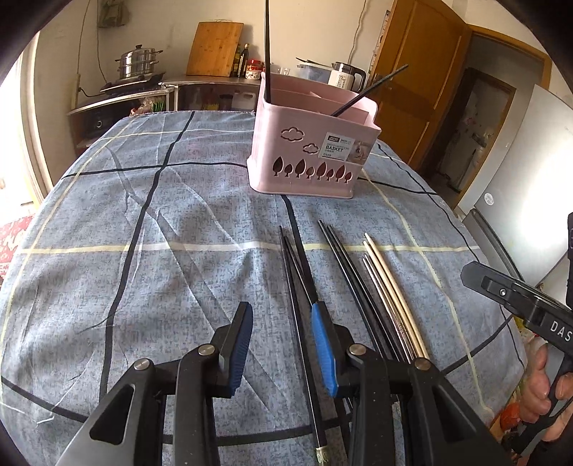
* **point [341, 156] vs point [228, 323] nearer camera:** point [228, 323]
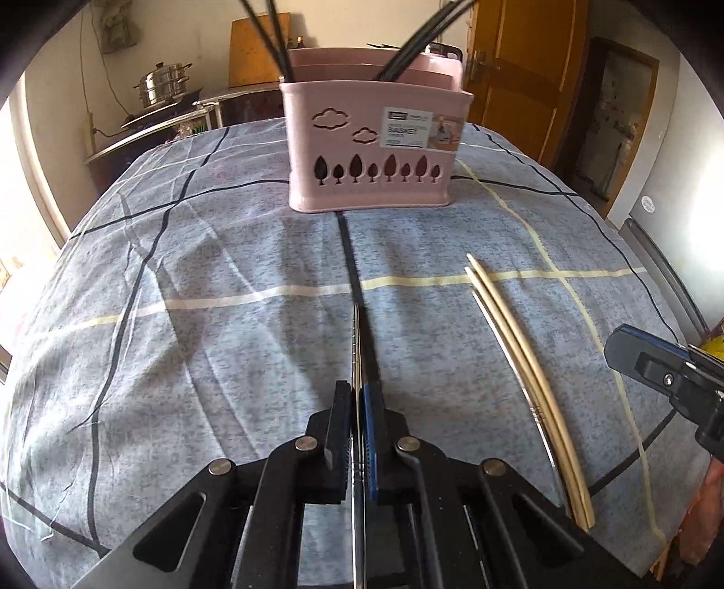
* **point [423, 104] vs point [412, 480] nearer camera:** point [412, 480]
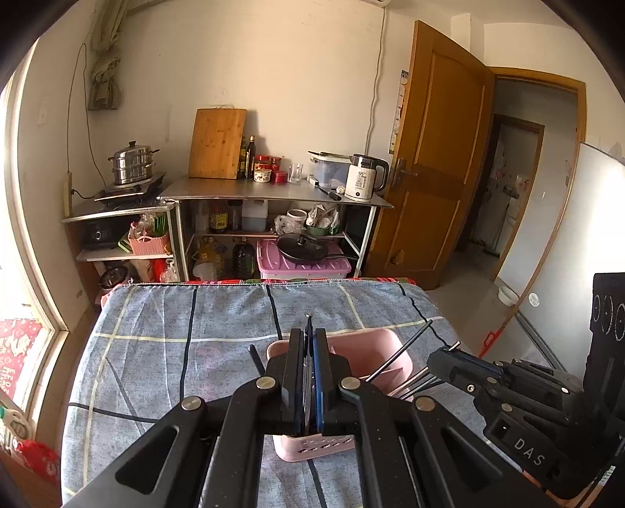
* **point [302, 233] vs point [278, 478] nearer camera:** point [278, 478]
